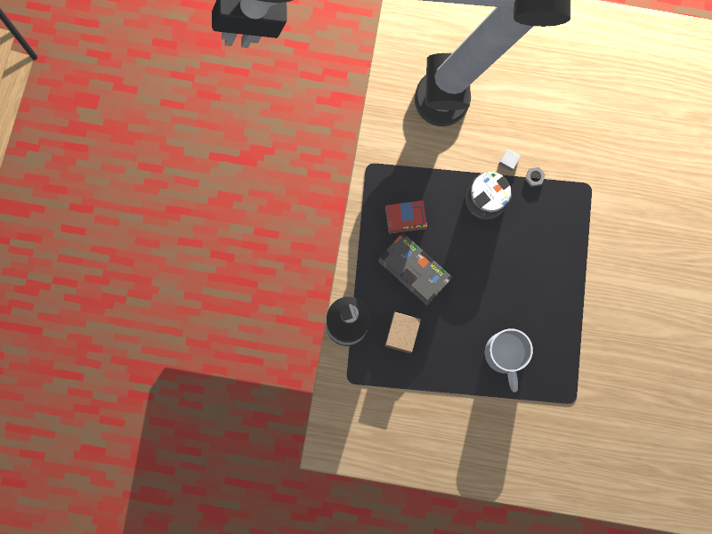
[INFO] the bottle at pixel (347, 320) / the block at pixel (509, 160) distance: 0.5 m
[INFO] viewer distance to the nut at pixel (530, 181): 2.8 m
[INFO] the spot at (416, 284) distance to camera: 2.7 m
